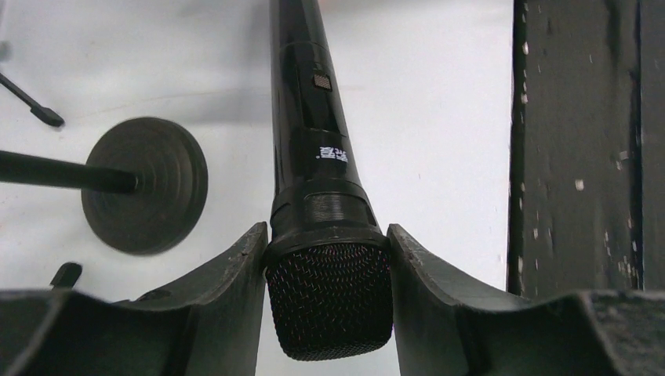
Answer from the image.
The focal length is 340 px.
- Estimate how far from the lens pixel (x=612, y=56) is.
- approximately 199 millimetres
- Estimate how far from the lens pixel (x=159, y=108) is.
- approximately 278 millimetres
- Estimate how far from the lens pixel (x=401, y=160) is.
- approximately 226 millimetres
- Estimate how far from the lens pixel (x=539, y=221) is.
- approximately 201 millimetres
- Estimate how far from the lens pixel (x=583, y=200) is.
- approximately 196 millimetres
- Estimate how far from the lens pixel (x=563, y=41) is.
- approximately 207 millimetres
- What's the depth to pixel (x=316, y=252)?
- approximately 112 millimetres
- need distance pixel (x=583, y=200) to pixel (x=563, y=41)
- approximately 99 millimetres
